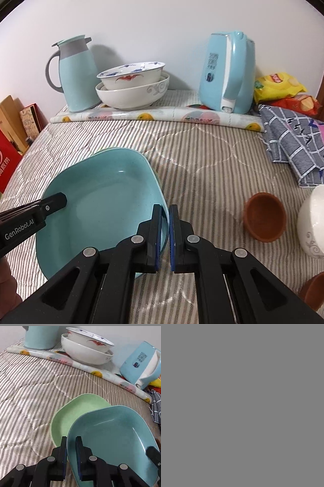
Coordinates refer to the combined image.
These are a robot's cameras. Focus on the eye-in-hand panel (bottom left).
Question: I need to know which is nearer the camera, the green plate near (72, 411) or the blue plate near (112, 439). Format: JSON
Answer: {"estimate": "blue plate"}

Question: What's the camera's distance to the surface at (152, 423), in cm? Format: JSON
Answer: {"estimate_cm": 31.8}

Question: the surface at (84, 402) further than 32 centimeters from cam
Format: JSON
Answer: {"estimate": false}

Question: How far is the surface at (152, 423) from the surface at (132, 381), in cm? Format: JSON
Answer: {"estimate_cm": 18.7}

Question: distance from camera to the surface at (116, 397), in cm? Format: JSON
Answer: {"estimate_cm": 30.0}

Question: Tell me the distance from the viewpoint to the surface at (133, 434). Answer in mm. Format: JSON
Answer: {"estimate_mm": 159}

